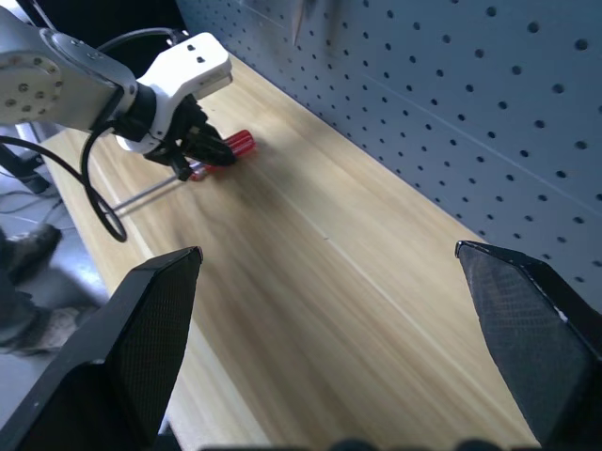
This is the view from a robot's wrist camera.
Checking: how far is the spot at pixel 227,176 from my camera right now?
About 40.2 cm from the camera.

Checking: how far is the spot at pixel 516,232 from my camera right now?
About 28.0 cm from the camera.

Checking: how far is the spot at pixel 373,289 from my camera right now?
About 30.8 cm from the camera.

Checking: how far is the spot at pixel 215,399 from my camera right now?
About 28.6 cm from the camera.

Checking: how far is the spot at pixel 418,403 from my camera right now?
About 26.0 cm from the camera.

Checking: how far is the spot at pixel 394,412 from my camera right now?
About 26.0 cm from the camera.

